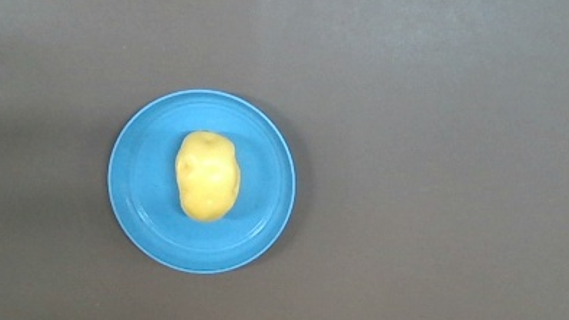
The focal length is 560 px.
Prompt: Suppose a drawer is sized exactly for the plate at (190,245). Could the yellow potato go in it?
Response: yes

Prompt: Which direction, left or right, would a camera pan that heads toward the plate at (190,245)?
Response: left

Prompt: Which one would leave more free room on a small plate if set down on it, the plate at (190,245) or the yellow potato?
Response: the yellow potato

